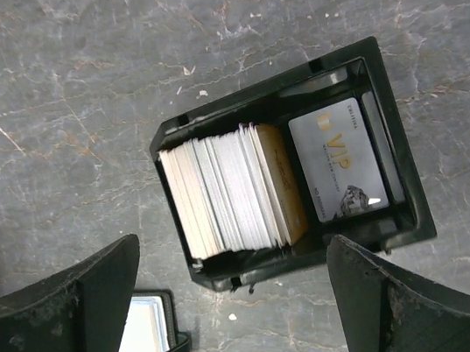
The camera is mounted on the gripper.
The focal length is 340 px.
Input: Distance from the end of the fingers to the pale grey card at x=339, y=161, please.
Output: 156mm
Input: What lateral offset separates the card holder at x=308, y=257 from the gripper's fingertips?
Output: right by 47mm
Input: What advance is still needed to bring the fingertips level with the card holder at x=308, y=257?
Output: 26mm
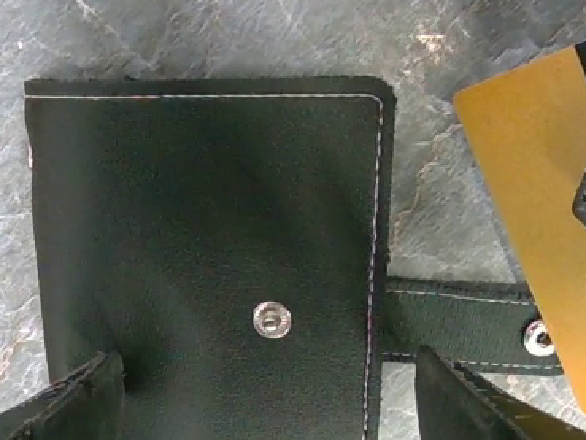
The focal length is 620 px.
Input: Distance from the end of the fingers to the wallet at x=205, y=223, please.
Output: 39mm
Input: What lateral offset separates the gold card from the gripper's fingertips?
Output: right by 59mm
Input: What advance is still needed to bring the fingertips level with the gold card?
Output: 11mm
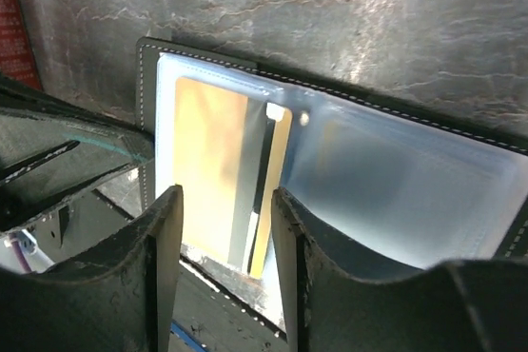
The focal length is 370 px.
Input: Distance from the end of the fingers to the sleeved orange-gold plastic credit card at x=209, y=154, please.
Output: 22mm
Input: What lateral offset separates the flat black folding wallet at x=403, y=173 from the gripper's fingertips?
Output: right by 61mm
